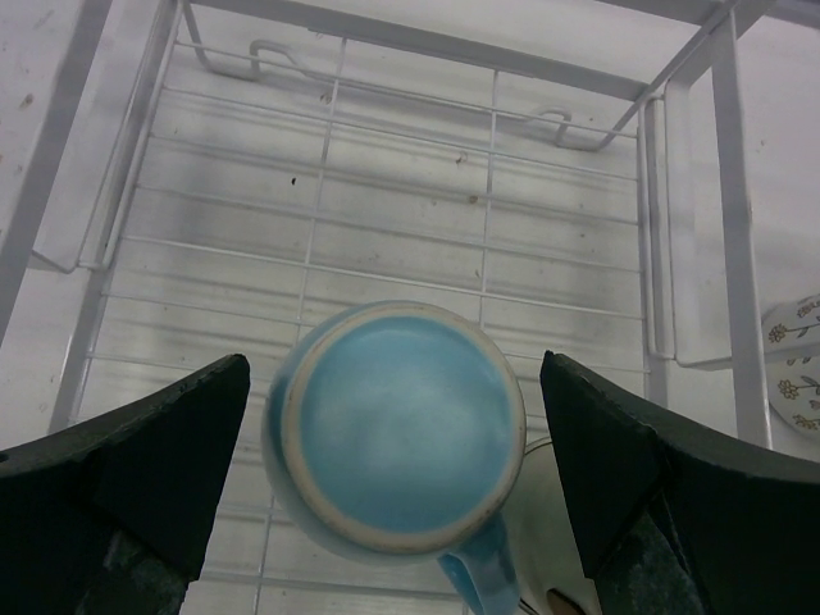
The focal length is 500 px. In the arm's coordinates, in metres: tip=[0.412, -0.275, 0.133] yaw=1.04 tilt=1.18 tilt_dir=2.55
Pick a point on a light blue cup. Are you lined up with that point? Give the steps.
Light blue cup: pixel (400, 423)
Where the gripper would land if lowered vertically: (390, 393)
Offset right in the image ≈ -0.001 m
Offset up in the image ≈ -0.012 m
Image right, in the arm's axes = (cos(yaw), sin(yaw)) = (cos(1.04), sin(1.04)) = (0.506, 0.862)
Image up, in the arm's axes = (-sin(yaw), cos(yaw)) = (-0.862, 0.506)
Move = offset right · image right + offset up · image up = -0.001 · (0.506, 0.862) + (-0.012) · (-0.862, 0.506) = (0.010, -0.007) m
New position = tip + move = (0.412, -0.275) + (0.010, -0.007) = (0.422, -0.282) m
Distance to move = √(0.010² + (-0.007)²) = 0.012 m
Lined up (within 0.02 m)? 0.012 < 0.02, so yes
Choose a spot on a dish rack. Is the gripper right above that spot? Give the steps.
Dish rack: pixel (730, 194)
Where the gripper would land if lowered vertically: (390, 393)
Offset right in the image ≈ 0.140 m
Offset up in the image ≈ 0.087 m
Image right, in the arm's axes = (cos(yaw), sin(yaw)) = (cos(1.04), sin(1.04)) = (0.506, 0.862)
Image up, in the arm's axes = (-sin(yaw), cos(yaw)) = (-0.862, 0.506)
Move = offset right · image right + offset up · image up = 0.140 · (0.506, 0.862) + 0.087 · (-0.862, 0.506) = (-0.004, 0.165) m
New position = tip + move = (0.412, -0.275) + (-0.004, 0.165) = (0.408, -0.110) m
Distance to move = √((-0.004)² + 0.165²) = 0.165 m
Lined up (within 0.02 m)? 0.165 ≥ 0.02, so no
